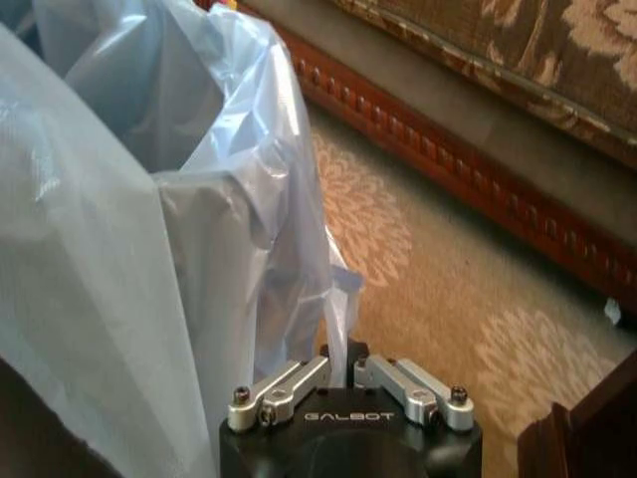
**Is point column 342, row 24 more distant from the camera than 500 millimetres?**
Yep.

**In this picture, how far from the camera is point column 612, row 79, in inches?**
Point column 612, row 79 sits about 18.8 inches away.

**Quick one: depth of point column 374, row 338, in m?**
Maybe 0.488 metres.

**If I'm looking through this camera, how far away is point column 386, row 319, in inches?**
It's roughly 20.4 inches from the lens.

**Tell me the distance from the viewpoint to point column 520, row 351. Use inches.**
Around 22.4 inches.

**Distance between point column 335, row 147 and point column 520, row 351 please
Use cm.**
Close to 52.9 centimetres.

